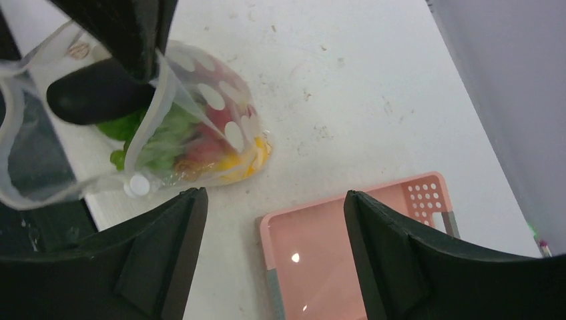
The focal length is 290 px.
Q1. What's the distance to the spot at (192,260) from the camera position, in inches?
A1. 5.0 in

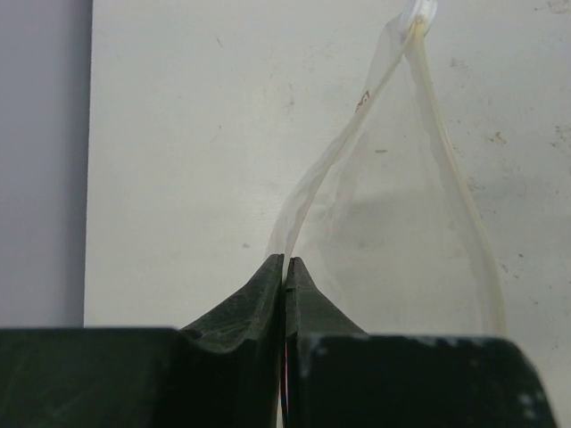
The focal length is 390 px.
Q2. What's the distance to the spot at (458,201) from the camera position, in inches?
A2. 16.2 in

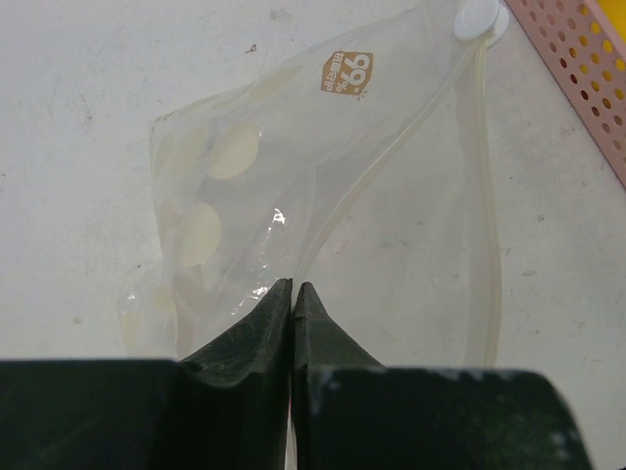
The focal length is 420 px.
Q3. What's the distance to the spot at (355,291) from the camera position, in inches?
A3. 13.6 in

